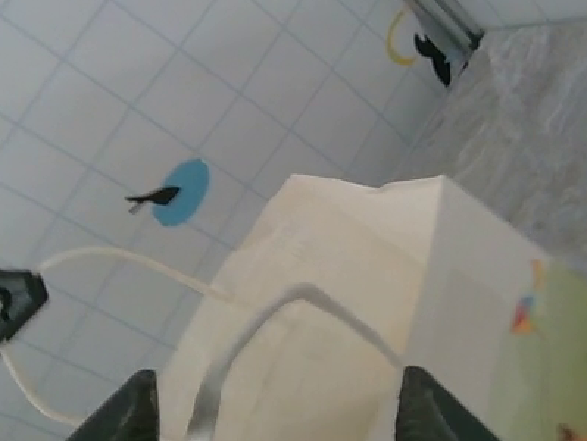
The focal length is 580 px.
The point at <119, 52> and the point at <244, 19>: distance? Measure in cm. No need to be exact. They're about 15 centimeters apart.
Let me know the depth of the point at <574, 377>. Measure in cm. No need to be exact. The camera is 22 centimeters from the point at <574, 377>.
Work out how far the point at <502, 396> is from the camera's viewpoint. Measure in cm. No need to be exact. Depth: 20 centimeters.
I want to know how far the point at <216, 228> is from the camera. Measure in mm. The camera is 671 millimeters from the point at <216, 228>.
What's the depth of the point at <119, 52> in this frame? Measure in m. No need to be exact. Close to 0.58 meters.
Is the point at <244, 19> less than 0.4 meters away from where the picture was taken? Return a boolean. False
